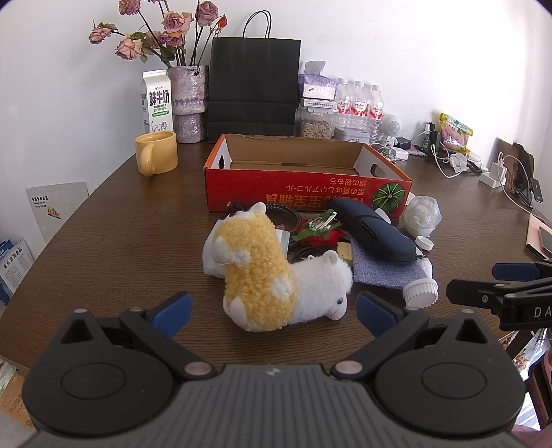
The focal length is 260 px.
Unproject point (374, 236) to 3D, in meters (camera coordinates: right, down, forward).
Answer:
(0.113, 0.008, 0.278)

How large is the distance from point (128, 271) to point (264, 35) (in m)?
0.769

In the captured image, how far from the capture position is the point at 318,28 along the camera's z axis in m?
0.640

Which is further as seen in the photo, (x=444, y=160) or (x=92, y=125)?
(x=444, y=160)

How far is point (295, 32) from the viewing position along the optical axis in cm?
64.6

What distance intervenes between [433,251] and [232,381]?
1.262 feet

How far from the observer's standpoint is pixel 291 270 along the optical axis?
0.712 ft

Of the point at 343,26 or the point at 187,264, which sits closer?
the point at 187,264

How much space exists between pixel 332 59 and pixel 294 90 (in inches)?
8.68

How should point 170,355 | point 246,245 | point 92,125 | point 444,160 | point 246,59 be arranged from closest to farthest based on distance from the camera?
1. point 170,355
2. point 246,245
3. point 246,59
4. point 92,125
5. point 444,160

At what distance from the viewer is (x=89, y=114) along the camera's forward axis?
2.292 ft

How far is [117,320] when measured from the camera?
83 millimetres

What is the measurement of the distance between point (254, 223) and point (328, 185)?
199mm

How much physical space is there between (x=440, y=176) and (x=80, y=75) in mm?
1282

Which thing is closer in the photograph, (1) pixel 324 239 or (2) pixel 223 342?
(2) pixel 223 342

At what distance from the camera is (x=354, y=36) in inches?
25.77

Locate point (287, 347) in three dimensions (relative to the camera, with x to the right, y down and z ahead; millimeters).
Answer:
(11, 103, 210)

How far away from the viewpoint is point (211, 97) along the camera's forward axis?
65.6 centimetres

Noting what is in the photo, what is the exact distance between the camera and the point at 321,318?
23.9cm

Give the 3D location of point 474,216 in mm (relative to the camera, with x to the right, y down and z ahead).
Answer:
(458, -30, 458)

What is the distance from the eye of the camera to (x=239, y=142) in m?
0.546

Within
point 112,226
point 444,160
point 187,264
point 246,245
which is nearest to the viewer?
point 246,245

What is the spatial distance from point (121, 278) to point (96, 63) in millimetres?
856
